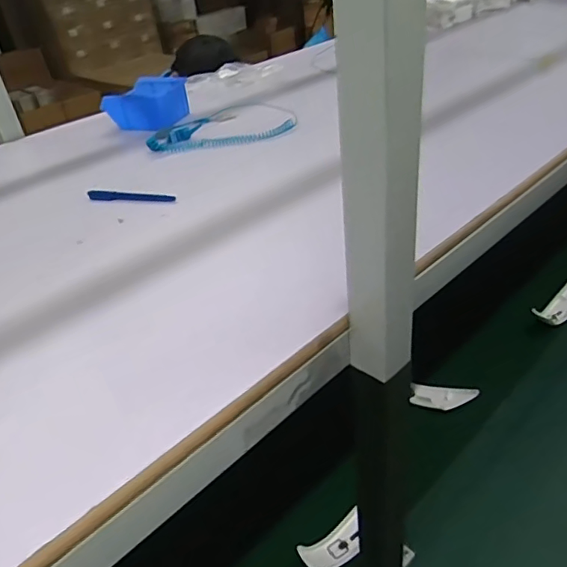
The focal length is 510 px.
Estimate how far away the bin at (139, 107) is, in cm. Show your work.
Endpoints: (100, 106), (188, 102)
Real span ≈ 17.2 cm
Span in the image = √((188 − 100)² + (106 − 102)²) = 88 px
Distance from the camera = focal length × real span ÷ span in the image = 510 × 17.2 ÷ 88 = 99.7 cm
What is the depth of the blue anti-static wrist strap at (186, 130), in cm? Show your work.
Endpoints: (145, 141), (297, 120)
Real span ≈ 27.0 cm
Span in the image = √((297 − 145)² + (141 − 120)²) = 153 px
Distance from the camera = focal length × real span ÷ span in the image = 510 × 27.0 ÷ 153 = 90.0 cm
